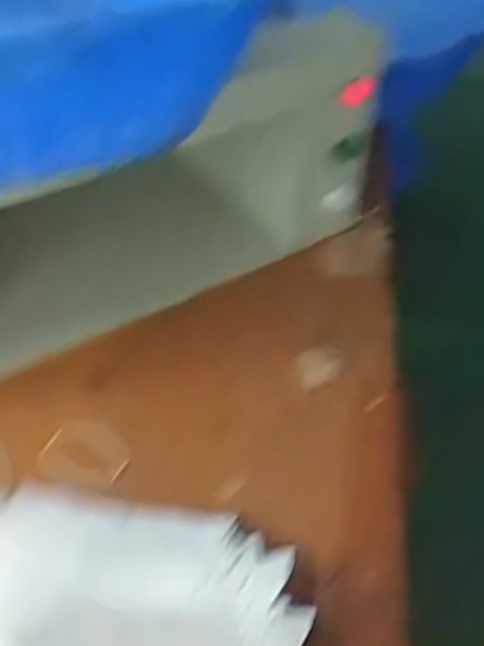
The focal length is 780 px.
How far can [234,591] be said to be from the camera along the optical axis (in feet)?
2.21

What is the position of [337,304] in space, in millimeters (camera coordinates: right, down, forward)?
(123, -24, 1014)

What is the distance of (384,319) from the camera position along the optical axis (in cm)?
103.9

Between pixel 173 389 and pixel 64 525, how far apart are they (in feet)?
0.60

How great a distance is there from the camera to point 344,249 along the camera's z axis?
1.04 meters

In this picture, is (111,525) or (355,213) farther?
(355,213)

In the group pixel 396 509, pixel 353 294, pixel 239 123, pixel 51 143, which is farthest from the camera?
pixel 353 294

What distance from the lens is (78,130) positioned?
60.0 cm

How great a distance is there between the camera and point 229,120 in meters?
0.91

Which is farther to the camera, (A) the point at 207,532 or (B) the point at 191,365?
(B) the point at 191,365

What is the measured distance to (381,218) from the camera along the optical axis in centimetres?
107.7

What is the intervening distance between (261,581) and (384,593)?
0.13 metres

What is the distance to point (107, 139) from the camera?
0.62 m

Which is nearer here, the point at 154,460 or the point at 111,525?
the point at 111,525

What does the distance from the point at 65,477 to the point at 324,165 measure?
0.48m

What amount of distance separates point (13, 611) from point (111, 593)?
80mm

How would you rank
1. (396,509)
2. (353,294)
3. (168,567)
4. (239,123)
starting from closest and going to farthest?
(168,567), (396,509), (239,123), (353,294)

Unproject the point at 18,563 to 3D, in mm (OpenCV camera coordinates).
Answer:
(-190, 204, 658)

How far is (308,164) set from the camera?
0.96m

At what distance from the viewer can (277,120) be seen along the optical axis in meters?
0.88

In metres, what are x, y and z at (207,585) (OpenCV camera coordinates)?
(-0.030, 0.228, 0.679)

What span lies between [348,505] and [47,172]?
1.382 ft

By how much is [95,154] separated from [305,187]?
16.35 inches
